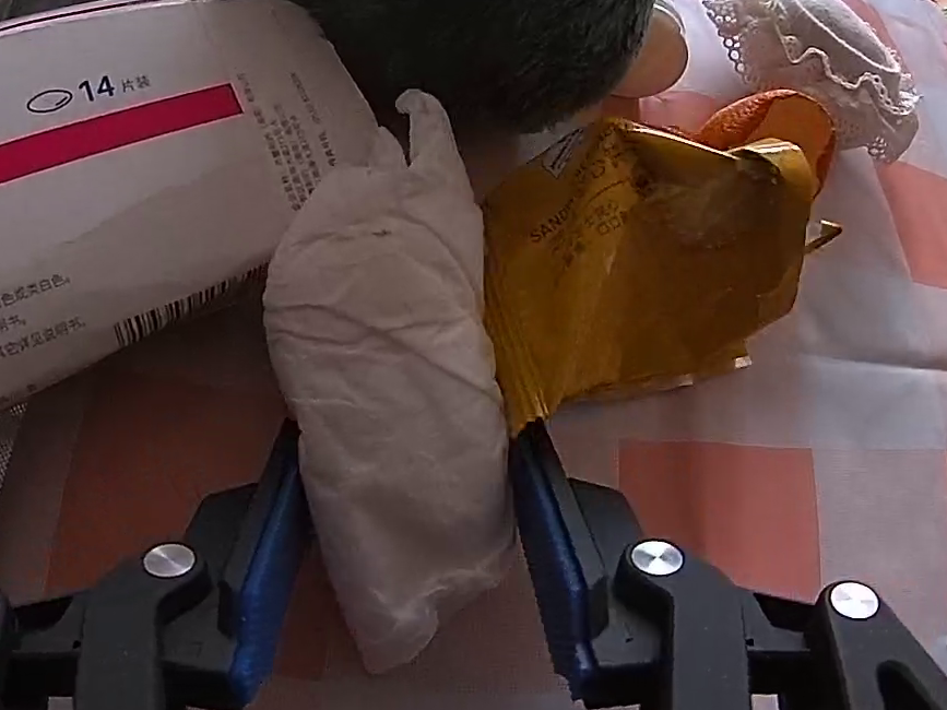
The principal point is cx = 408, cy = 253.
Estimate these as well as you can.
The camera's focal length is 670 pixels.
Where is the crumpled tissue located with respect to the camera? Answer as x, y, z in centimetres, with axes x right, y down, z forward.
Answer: (-0.4, 1.3, 10.0)
